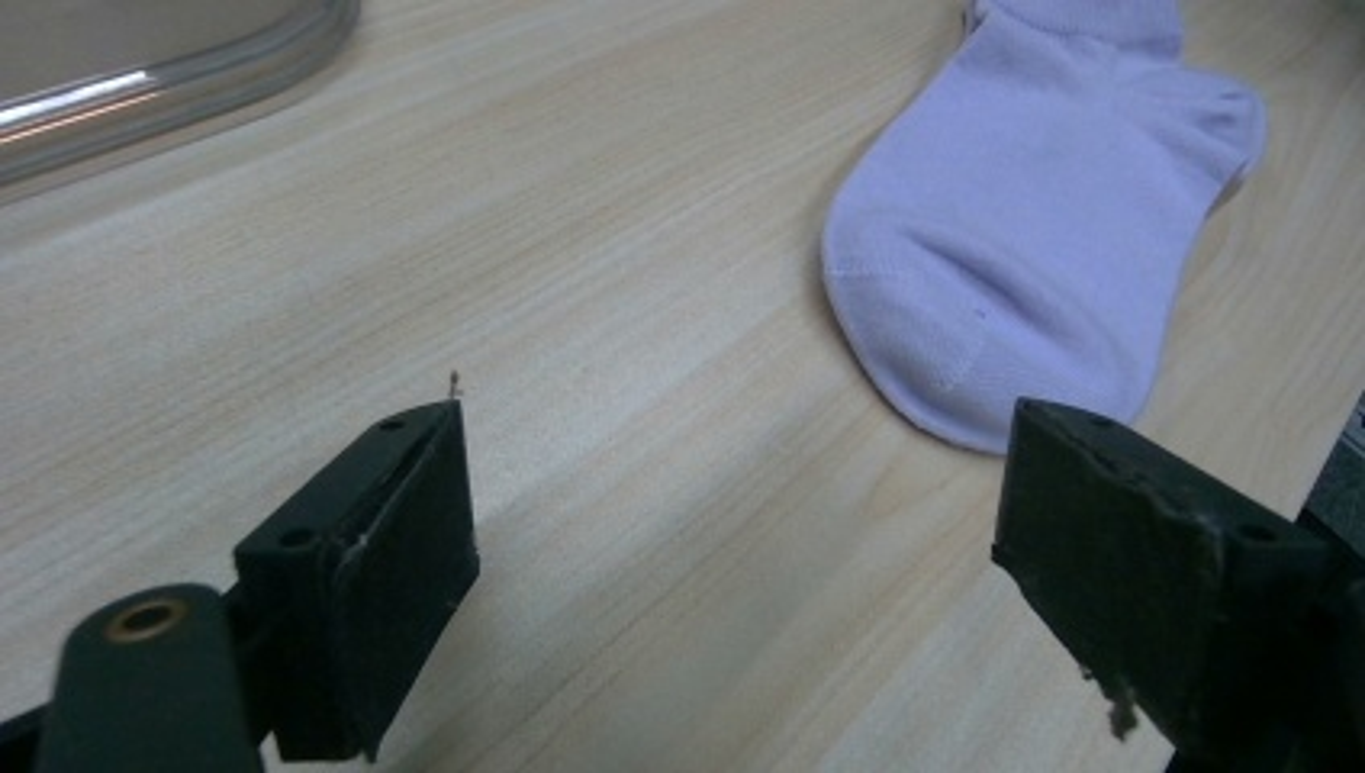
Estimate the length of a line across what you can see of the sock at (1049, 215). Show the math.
Physical size ≈ 8.6 cm
Edges: (879, 136), (1180, 276)
Apparent size = √((1180 - 879)² + (276 - 136)²) = 332 px
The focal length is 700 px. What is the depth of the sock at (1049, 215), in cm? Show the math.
Distance from the camera = focal length · physical size / apparent size = 700 · 8.6 / 332 = 18.1 cm
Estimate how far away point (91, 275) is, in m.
0.119
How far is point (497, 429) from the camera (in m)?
0.124
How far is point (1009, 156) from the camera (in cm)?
18.4
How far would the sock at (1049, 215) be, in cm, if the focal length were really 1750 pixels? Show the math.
Distance from the camera = focal length · physical size / apparent size = 1750 · 8.6 / 332 = 45.3 cm
